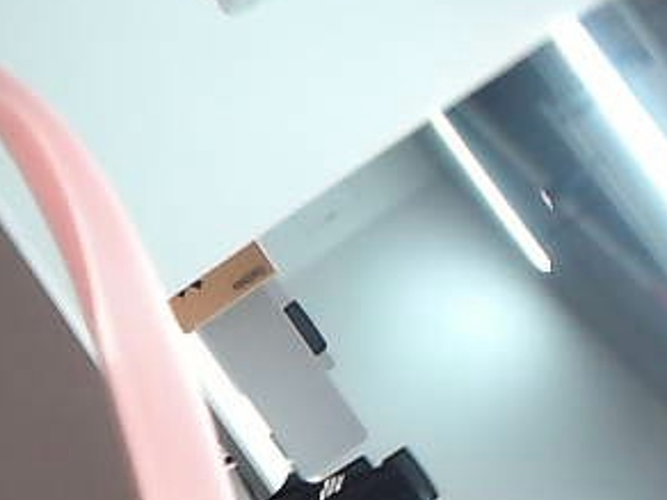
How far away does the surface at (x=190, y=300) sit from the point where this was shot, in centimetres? 387.4 centimetres
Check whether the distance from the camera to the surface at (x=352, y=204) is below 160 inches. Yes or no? no
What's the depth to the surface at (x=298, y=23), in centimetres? 215.6 centimetres
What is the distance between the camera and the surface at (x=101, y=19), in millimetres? 1972 millimetres
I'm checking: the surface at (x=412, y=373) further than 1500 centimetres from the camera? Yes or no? no
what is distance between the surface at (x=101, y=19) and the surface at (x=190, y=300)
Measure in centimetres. 200.7 centimetres
